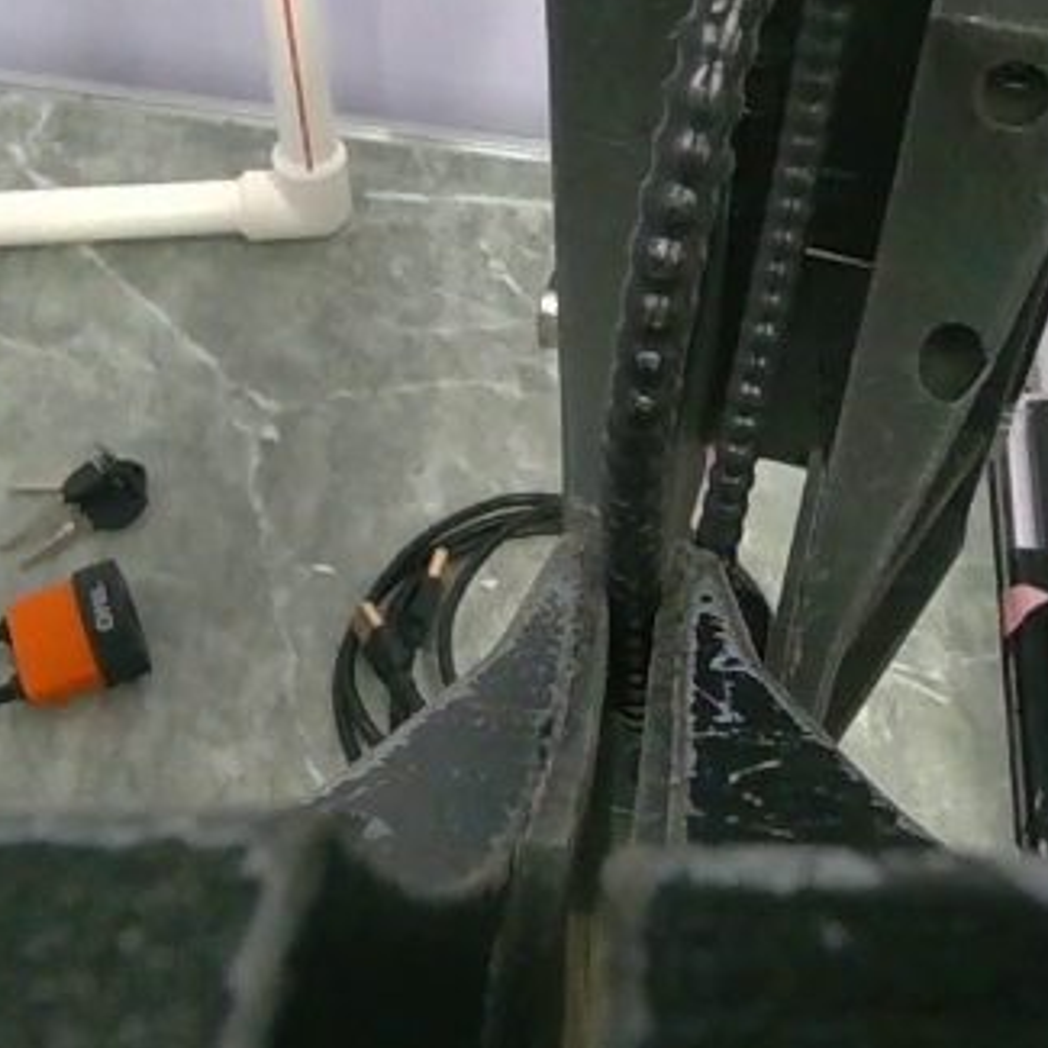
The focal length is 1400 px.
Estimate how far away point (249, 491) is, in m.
0.583
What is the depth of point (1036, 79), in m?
0.152
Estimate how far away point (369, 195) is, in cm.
70.3
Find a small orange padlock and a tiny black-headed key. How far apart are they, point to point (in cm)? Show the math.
Small orange padlock: at (72, 627), depth ≈ 51.0 cm
Tiny black-headed key: at (101, 498), depth ≈ 56.0 cm
Offset across the image ≈ 4.6 cm
Depth offset = 56.0 - 51.0 = 5.0 cm
Total distance = √(offset across the image² + depth offset²) = √(4.6² + 5.0²) = 6.8 cm
